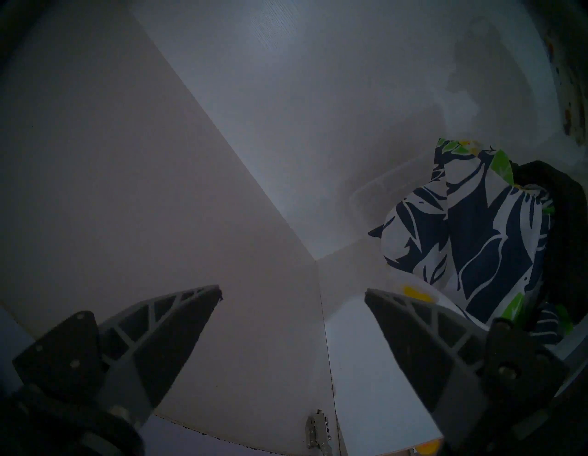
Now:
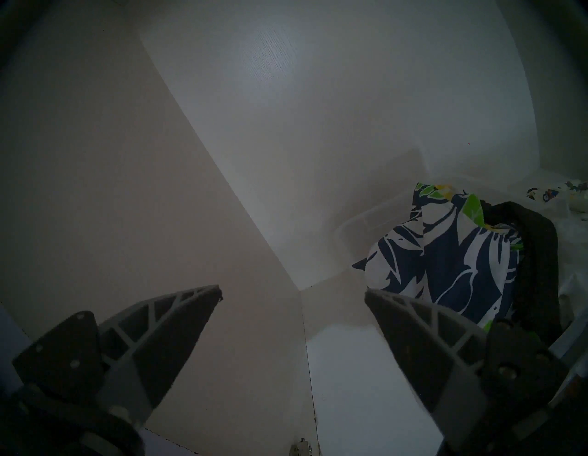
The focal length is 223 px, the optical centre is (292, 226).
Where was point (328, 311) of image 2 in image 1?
[345, 280]
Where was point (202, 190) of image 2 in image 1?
[206, 163]
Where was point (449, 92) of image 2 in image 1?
[466, 44]
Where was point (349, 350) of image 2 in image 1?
[366, 319]
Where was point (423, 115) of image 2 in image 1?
[441, 67]
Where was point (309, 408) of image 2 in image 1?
[327, 379]
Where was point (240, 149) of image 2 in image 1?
[243, 116]
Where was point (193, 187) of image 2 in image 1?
[195, 160]
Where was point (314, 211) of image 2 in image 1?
[327, 178]
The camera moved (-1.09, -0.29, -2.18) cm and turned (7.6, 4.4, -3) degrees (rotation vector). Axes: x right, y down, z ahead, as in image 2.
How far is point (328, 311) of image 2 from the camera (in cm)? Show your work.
Same point in image 1: (345, 280)
Lens distortion: small
With the camera's turn undone = (345, 280) rotated by (-7.6, -4.4, 3) degrees = (325, 314)
Parallax in x = 325 - 328 = -3 px, too small to triangulate
Estimated depth ≈ 58.9 cm
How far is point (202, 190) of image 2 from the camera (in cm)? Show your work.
Same point in image 1: (206, 163)
Lens distortion: small
With the camera's turn undone = (206, 163) rotated by (-7.6, -4.4, 3) degrees = (191, 188)
Parallax in x = 191 - 202 = -11 px
Pixels from centre = 191 - 292 = -101 px
Depth = (focal length · move right - pixels from centre · move ahead) / parallax = (223 · (-1.09) - (-101) · (-2.18)) / (-11) = (-243.07 - 220.18) / (-11) = -463.25 / (-11) = 42.1 cm
